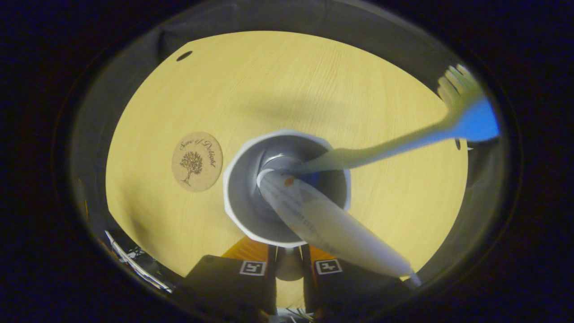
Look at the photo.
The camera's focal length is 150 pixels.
Prompt: Depth to the round cork coaster at <197, 161>, please. I need it in m. Just the number.
Response: 0.161

Prompt: If I'm looking through this camera, how far away is the wooden desk at <269, 80> (m)? Just the number.
Response: 0.164

Prompt: Need depth of the spot at pixel <163, 174> from the camera. I need it in m. Just the number.
Response: 0.161

Prompt: Let me know the depth of the spot at pixel <374, 126>. I need it in m. Just the number.
Response: 0.164

